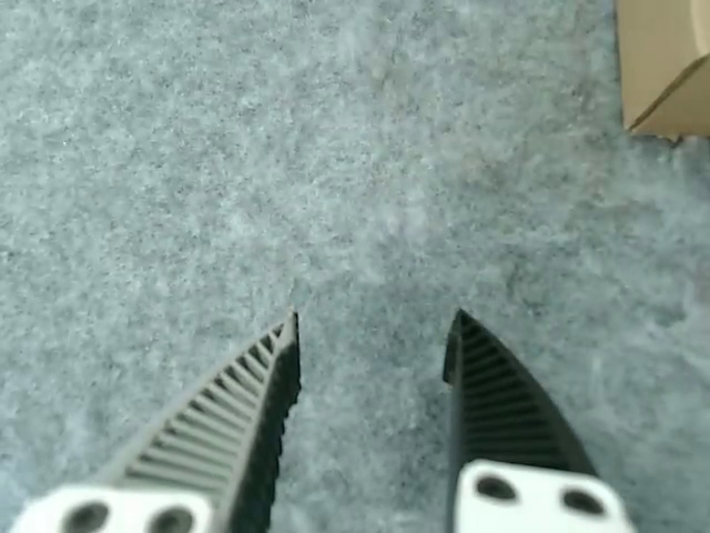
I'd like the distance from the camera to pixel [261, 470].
~0.091 meters.
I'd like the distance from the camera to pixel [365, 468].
~0.148 meters.
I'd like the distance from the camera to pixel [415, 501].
~0.144 meters.
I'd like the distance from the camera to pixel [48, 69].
~0.189 meters.
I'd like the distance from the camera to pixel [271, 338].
~0.120 meters.
